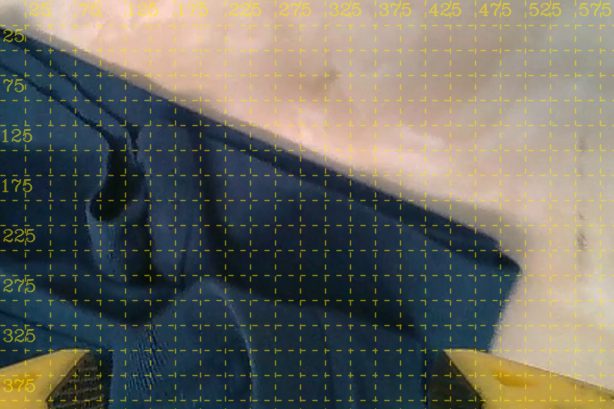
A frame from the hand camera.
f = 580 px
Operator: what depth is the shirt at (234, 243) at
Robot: 6.9 inches
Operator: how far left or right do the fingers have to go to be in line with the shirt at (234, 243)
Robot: 0.4 inches to the left
